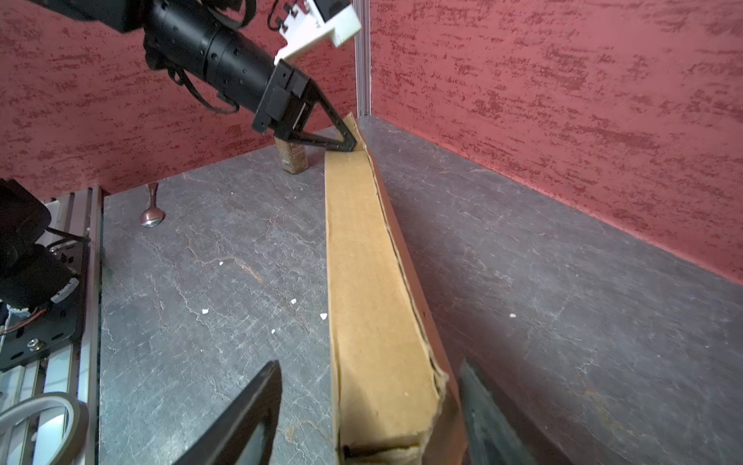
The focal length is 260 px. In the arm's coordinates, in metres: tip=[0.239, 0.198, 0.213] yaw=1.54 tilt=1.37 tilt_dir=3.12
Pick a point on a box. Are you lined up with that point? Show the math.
Box: at (396, 399)
Where the gripper would land if lowered vertically: (365, 399)
Error right in the picture ≈ 0.012 m
Error up in the picture ≈ -0.001 m
Picture right, in the arm's axes = (cos(yaw), sin(yaw)) = (cos(1.54), sin(1.54)) = (0.031, 1.000)
Picture up, in the arm's axes = (-sin(yaw), cos(yaw)) = (-1.000, 0.031)
Move = error right × picture right + error up × picture up = 0.012 × (0.031, 1.000) + (-0.001) × (-1.000, 0.031) = (0.001, 0.012) m
Target = tip + move = (0.239, 0.198) + (0.001, 0.012) = (0.240, 0.210) m
Length of the move = √(0.001² + 0.012²) = 0.012 m
Lined up (within 0.02 m)? 0.012 < 0.02, so yes
